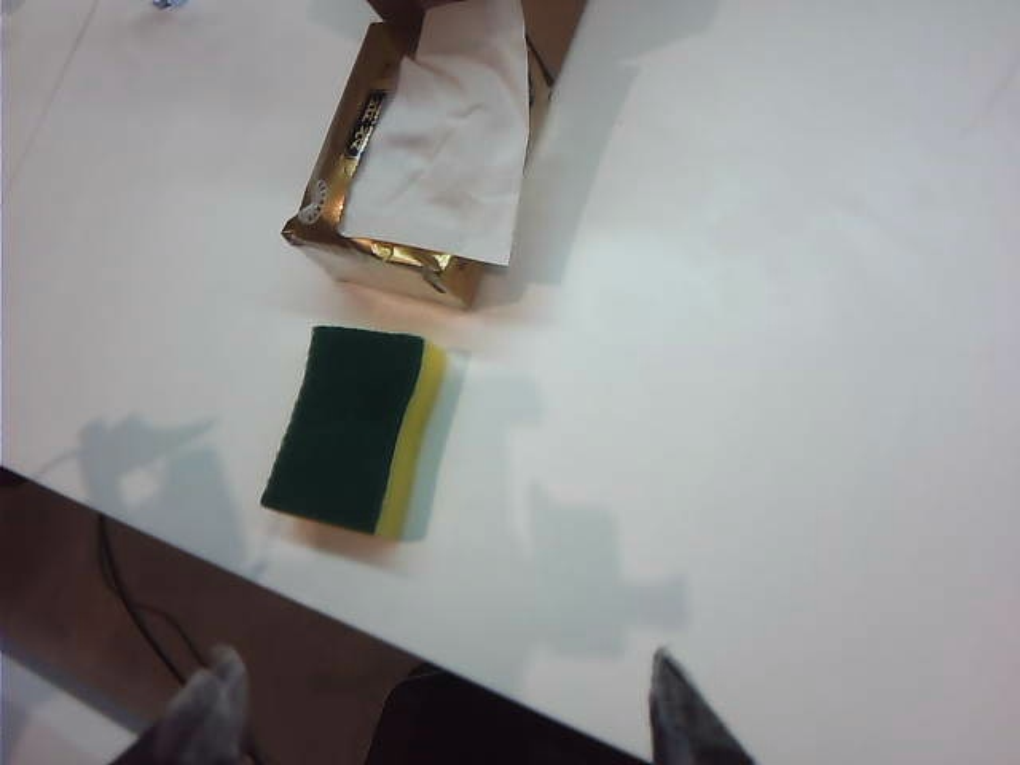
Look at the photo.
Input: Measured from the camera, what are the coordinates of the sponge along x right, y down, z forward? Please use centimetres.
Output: (-8.4, 3.1, 36.8)
